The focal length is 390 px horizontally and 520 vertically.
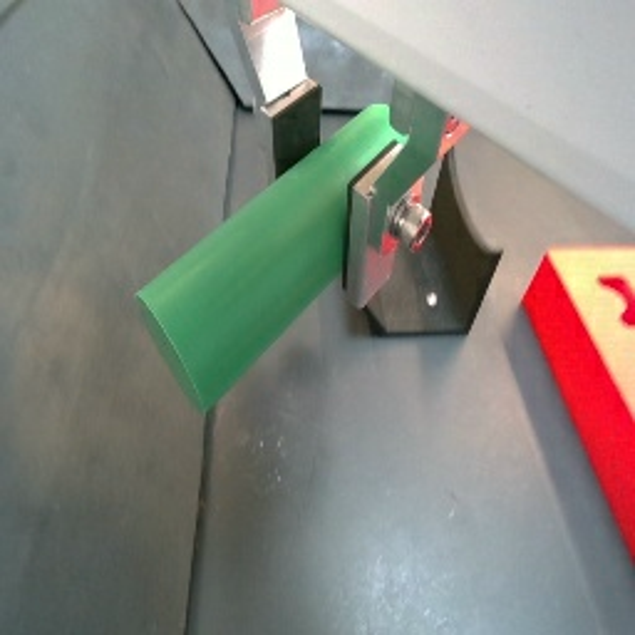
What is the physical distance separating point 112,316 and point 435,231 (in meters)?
0.303

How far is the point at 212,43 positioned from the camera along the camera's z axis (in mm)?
509

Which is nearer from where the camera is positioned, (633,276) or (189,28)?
(633,276)

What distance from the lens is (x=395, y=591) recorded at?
0.240 metres

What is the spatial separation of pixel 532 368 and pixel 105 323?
0.335 meters

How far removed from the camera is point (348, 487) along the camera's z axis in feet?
0.891

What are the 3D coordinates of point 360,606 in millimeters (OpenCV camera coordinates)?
(31, 132, 234)

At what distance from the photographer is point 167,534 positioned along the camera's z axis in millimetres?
227

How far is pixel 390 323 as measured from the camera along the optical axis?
0.339 meters

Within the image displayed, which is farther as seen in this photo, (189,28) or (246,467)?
(189,28)

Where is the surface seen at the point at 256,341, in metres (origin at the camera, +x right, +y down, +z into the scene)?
(-0.017, 0.006, 0.125)

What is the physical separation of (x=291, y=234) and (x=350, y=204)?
0.072 ft

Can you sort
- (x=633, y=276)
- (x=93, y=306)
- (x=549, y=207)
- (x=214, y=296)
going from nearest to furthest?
(x=214, y=296), (x=93, y=306), (x=633, y=276), (x=549, y=207)

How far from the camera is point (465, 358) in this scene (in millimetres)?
333

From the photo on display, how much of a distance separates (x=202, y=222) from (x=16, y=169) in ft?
0.492

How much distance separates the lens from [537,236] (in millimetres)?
421

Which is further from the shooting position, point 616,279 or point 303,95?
point 616,279

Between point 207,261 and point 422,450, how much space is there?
223 mm

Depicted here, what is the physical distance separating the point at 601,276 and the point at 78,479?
395 mm

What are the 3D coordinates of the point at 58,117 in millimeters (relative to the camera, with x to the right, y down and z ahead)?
(-184, -109, 280)

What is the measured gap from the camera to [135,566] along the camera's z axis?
0.679 feet

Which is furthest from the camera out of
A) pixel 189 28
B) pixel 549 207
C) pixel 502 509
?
pixel 189 28

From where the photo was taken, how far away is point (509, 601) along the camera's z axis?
0.787 feet
